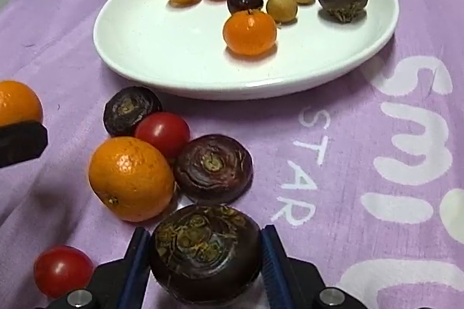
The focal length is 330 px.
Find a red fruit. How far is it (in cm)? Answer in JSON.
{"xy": [165, 132], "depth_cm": 18.2}
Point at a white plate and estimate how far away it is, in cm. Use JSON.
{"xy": [159, 45], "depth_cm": 26.7}
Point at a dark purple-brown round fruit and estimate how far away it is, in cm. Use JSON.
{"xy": [133, 103], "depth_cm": 20.8}
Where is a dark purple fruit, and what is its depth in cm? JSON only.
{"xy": [204, 255], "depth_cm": 10.4}
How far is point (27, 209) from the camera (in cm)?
19.5
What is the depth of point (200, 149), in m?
0.17
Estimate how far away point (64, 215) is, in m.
0.19
